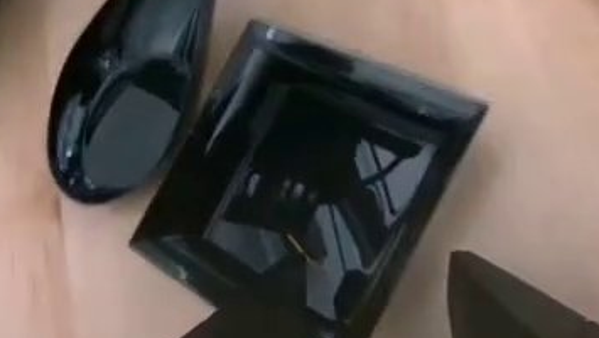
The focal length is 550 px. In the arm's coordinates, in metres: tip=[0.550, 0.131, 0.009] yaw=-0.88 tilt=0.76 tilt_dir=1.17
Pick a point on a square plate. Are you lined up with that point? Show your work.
Square plate: at (302, 188)
Where the gripper would land, going straight down: (386, 275)
Error right in the picture ≈ -0.017 m
Error up in the picture ≈ 0.020 m
Picture right, in the arm's axes = (cos(yaw), sin(yaw)) = (cos(-0.88), sin(-0.88)) = (0.637, -0.771)
Picture up, in the arm's axes = (-sin(yaw), cos(yaw)) = (0.771, 0.637)
Move = error right · picture right + error up · picture up = -0.017 · (0.637, -0.771) + 0.020 · (0.771, 0.637) = (0.005, 0.026) m
Target = tip + move = (0.550, 0.131) + (0.005, 0.026) = (0.555, 0.157) m
Distance to move = √(0.005² + 0.026²) = 0.026 m
Lined up (within 0.02 m)? 0.026 ≥ 0.02, so no
